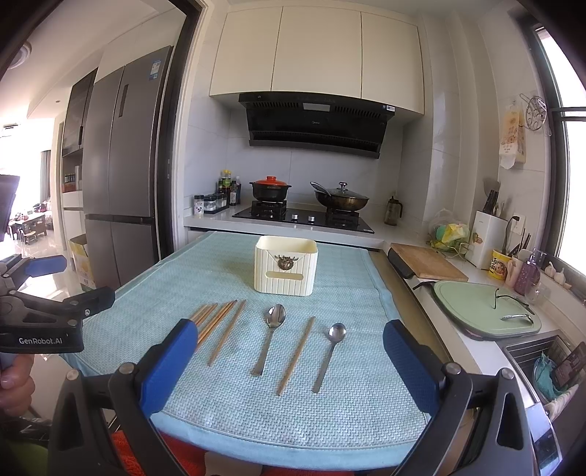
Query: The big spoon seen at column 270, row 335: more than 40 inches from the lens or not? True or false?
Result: False
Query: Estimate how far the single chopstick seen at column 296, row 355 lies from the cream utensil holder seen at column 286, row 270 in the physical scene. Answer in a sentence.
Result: That's roughly 9.3 inches.
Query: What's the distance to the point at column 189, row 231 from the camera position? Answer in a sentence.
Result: I'd estimate 44.6 inches.
